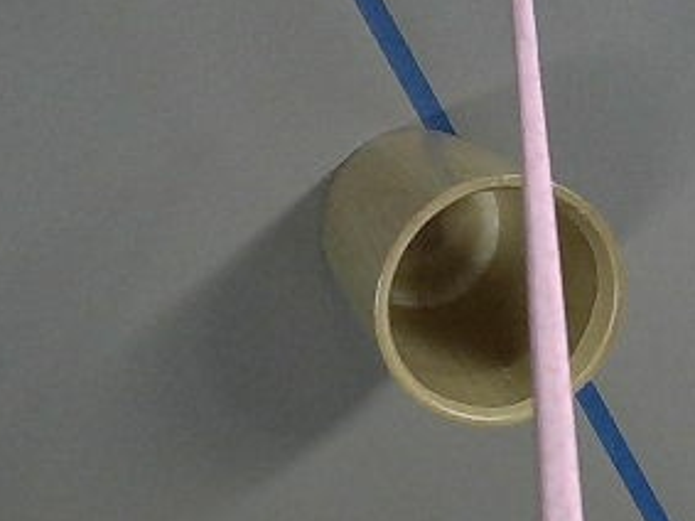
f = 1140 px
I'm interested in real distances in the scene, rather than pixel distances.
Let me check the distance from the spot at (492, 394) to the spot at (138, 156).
Around 174 mm.

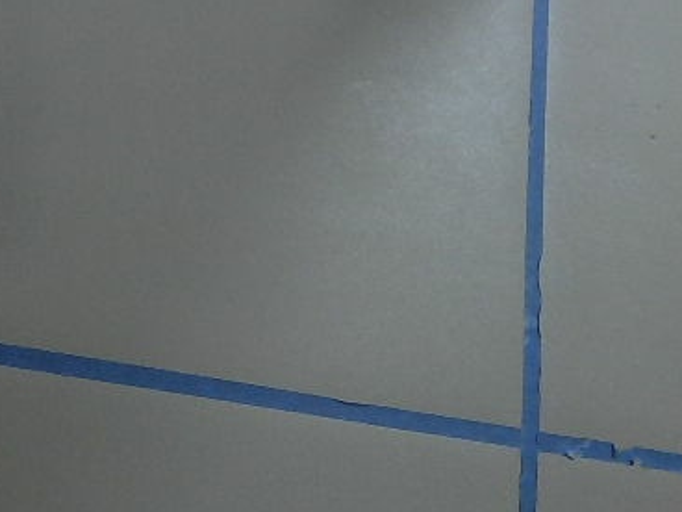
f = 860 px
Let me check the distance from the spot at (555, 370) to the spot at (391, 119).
Around 158 mm.

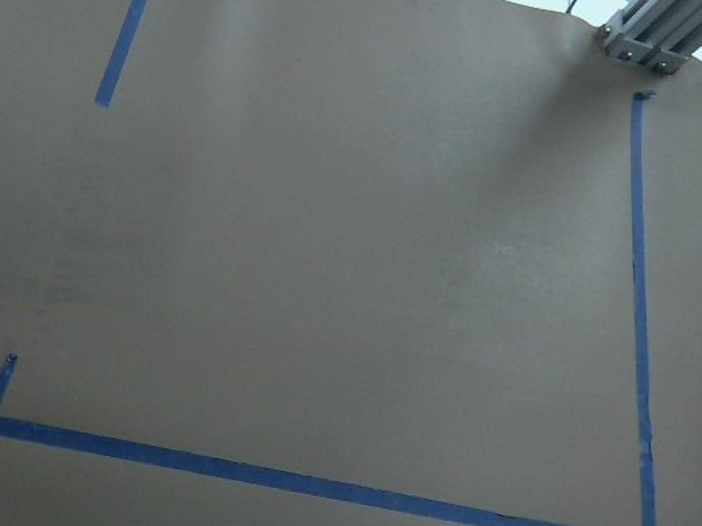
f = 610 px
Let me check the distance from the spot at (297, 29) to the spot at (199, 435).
Around 293 mm.

